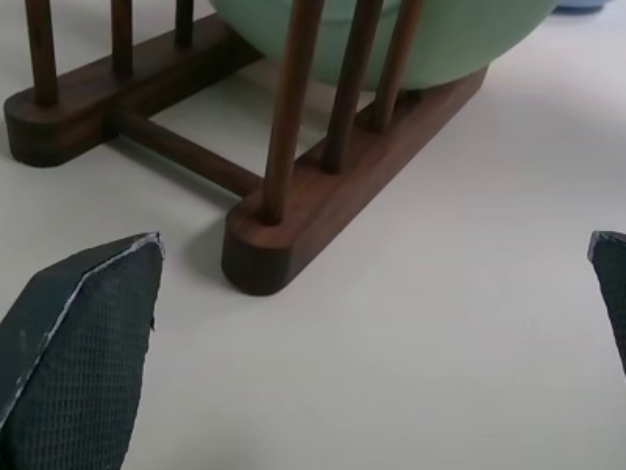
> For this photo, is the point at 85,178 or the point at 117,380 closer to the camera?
the point at 117,380
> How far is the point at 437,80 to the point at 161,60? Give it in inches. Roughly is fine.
roughly 5 inches
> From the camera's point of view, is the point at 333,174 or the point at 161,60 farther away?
the point at 161,60
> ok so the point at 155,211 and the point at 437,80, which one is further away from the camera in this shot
the point at 437,80
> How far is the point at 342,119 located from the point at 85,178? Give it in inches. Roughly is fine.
roughly 4 inches
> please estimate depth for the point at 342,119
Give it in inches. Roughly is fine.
roughly 8 inches
